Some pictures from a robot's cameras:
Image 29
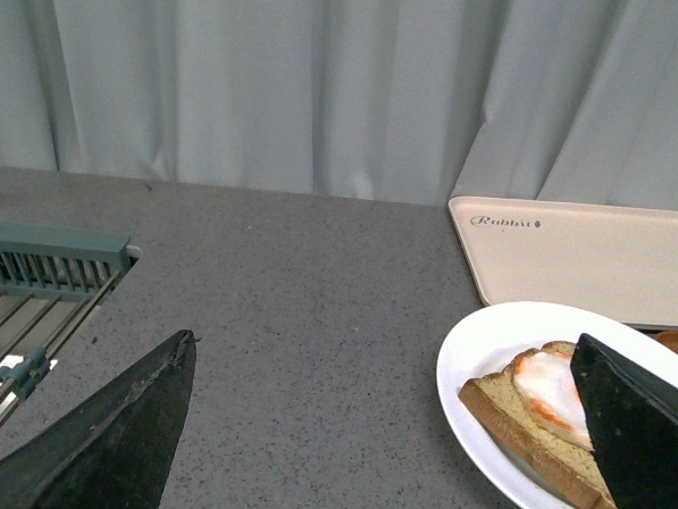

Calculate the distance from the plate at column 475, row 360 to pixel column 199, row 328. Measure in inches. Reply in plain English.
My estimate is 10.0 inches.

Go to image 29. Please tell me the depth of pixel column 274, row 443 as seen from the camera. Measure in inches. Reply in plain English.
It's roughly 12.9 inches from the lens.

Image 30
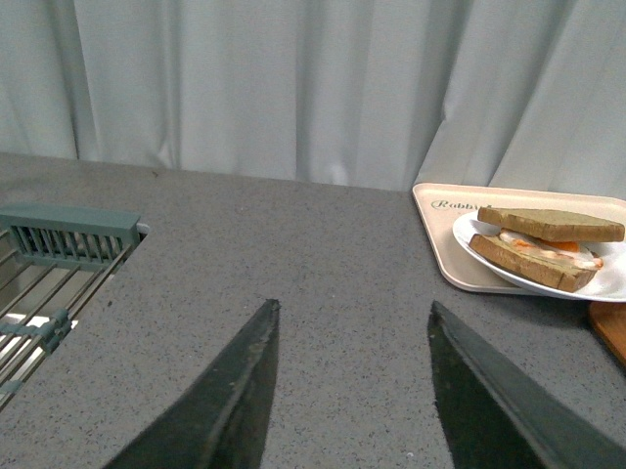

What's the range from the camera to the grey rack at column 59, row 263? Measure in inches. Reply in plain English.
The camera is 21.9 inches from the grey rack at column 59, row 263.

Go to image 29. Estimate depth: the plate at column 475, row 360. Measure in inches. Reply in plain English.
15.1 inches.

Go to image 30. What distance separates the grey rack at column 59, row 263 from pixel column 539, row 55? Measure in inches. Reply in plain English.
It comes to 29.9 inches.

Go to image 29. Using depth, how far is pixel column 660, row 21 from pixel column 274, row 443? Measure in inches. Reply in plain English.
roughly 24.8 inches

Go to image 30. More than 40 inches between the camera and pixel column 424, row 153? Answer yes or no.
no

